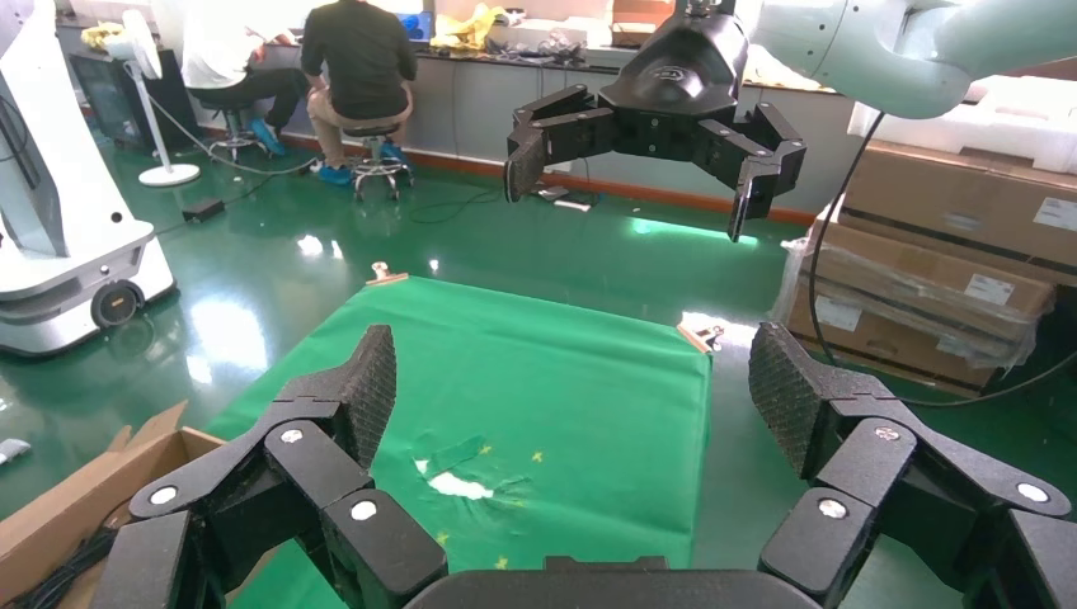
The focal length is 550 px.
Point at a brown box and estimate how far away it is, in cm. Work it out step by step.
Location: (977, 208)
Endpoints: (957, 256), (980, 157)
Span in pixels = sqrt((980 - 957)**2 + (256 - 157)**2) = 102 px
True span ~ 29.3 cm
Distance = focal length * true span / span in pixels = 550 * 29.3 / 102 = 158.0 cm
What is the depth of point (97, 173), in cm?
203.4
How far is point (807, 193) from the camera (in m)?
2.935
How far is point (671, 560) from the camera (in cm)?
55.2
